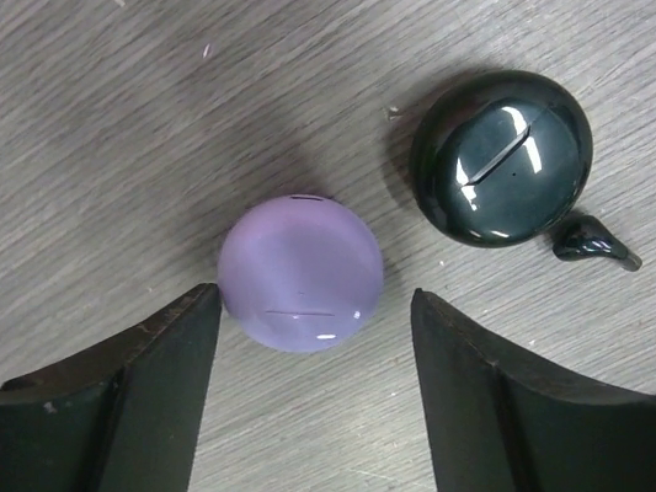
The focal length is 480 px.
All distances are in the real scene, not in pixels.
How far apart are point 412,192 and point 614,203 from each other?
0.065m

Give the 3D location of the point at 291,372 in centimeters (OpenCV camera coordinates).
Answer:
(-1.3, 4.5, 17.4)

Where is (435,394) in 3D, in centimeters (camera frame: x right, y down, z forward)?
(2.6, 3.7, 12.0)

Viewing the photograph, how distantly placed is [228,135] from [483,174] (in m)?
0.071

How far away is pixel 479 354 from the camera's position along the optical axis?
91 millimetres

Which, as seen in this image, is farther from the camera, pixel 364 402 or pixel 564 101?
pixel 364 402

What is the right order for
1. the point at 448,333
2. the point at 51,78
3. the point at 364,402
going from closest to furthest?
the point at 448,333 → the point at 51,78 → the point at 364,402

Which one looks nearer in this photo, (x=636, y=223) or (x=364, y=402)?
(x=636, y=223)

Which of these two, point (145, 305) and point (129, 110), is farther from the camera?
point (145, 305)

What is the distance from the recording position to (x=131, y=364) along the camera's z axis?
8.4 cm

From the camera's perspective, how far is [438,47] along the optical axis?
0.428 feet

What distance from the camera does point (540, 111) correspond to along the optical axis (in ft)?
0.394

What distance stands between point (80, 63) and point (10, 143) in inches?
1.27

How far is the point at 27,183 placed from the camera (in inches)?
5.52

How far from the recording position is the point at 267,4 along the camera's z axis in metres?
0.124

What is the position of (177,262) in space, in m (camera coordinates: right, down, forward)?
(-0.048, 0.005, 0.154)

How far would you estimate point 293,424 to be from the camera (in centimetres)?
18.5

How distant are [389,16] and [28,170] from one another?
0.366ft

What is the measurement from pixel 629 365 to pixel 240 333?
0.145m

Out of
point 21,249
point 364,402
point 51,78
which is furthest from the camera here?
point 364,402

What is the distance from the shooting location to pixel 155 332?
100mm

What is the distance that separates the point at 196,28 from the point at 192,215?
53 millimetres

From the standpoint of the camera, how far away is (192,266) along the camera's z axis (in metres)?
0.155
